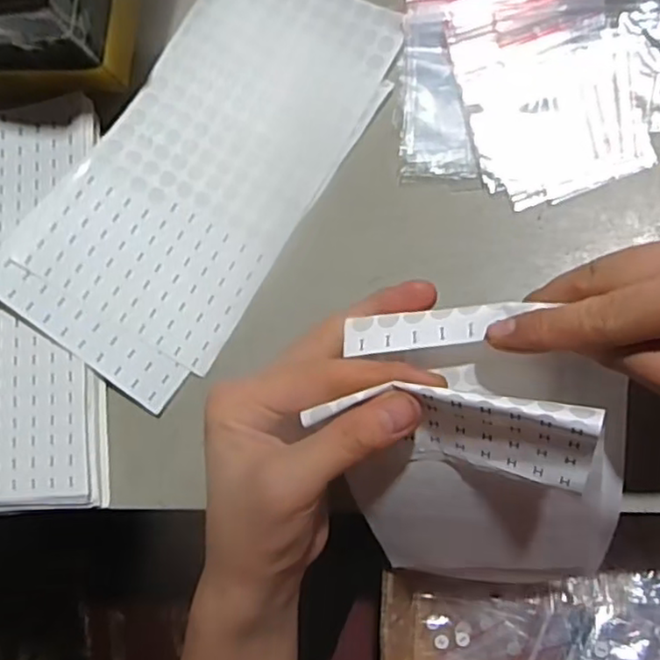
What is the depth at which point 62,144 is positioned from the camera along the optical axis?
42.0 cm

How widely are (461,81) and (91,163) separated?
0.22m

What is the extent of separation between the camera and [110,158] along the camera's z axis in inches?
16.18

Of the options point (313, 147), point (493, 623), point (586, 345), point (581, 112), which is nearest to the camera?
point (586, 345)

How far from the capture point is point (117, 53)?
0.42 m

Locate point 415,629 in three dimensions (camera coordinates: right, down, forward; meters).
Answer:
(0.063, 0.225, 0.459)

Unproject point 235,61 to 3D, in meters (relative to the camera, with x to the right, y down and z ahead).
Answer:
(-0.053, -0.156, 0.414)

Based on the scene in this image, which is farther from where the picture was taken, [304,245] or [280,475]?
[304,245]

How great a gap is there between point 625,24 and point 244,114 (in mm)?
218

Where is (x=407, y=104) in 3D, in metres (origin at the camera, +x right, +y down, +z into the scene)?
(0.045, -0.125, 0.378)

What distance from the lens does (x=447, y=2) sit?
37.3cm

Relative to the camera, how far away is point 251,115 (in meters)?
0.40

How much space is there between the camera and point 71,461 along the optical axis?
0.38m

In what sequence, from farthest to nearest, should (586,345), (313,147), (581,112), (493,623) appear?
(493,623), (313,147), (581,112), (586,345)

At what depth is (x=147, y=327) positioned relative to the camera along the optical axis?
388 millimetres

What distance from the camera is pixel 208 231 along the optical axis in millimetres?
396

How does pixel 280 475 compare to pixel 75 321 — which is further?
pixel 75 321

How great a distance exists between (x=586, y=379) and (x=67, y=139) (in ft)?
1.08

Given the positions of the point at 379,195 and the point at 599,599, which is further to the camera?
the point at 599,599

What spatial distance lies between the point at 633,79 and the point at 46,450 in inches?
15.01

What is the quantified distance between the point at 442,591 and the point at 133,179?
13.42 inches

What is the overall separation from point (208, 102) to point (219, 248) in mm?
88

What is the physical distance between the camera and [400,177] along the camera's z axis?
0.37 metres
